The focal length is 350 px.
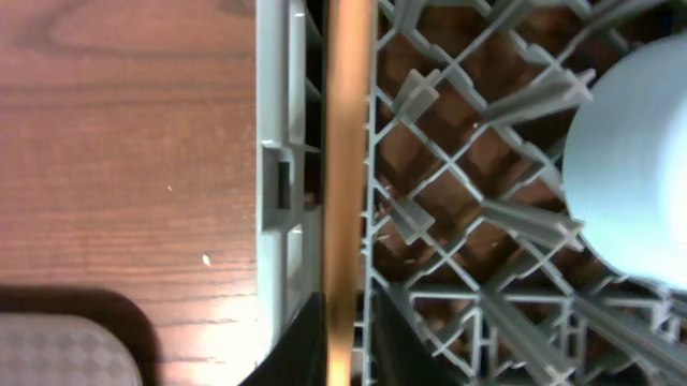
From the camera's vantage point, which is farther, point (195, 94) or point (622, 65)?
point (195, 94)

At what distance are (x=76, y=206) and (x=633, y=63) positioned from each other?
32.4 centimetres

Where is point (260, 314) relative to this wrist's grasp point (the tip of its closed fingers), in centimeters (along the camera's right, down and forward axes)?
(-2.9, 1.0, 3.1)

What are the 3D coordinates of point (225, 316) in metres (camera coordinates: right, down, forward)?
(-0.077, 0.085, 0.234)

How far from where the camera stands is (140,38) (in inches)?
8.78

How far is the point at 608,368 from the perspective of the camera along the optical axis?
195 millimetres

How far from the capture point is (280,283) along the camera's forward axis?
0.127 m

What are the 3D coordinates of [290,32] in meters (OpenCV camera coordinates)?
(-0.018, -0.057, 0.124)

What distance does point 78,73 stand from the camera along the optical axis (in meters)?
0.227

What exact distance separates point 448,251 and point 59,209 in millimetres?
256

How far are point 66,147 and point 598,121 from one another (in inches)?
12.05

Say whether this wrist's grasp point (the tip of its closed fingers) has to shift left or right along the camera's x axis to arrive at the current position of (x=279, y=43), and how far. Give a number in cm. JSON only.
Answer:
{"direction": "left", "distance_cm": 2.1}

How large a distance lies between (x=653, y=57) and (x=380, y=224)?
14.3cm

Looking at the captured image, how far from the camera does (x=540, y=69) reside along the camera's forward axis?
0.644 ft

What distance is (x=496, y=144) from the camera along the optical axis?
8.19 inches

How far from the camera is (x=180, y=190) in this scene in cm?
22.9

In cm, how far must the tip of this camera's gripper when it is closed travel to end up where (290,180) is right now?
5.8

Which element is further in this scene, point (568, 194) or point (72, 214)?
point (72, 214)

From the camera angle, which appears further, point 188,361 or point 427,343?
point 188,361

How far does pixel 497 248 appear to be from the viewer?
0.212 meters

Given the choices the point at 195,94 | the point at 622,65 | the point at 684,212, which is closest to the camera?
the point at 684,212

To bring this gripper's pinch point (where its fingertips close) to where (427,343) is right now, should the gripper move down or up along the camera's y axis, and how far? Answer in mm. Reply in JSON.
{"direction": "down", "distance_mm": 55}

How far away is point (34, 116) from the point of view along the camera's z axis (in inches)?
9.12

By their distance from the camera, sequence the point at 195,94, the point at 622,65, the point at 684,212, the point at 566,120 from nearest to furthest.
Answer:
the point at 684,212 < the point at 622,65 < the point at 566,120 < the point at 195,94

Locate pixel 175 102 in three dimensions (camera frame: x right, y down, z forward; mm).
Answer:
(-107, -58, 225)

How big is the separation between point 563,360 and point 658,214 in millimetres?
64

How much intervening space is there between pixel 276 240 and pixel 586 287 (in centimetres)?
18.7
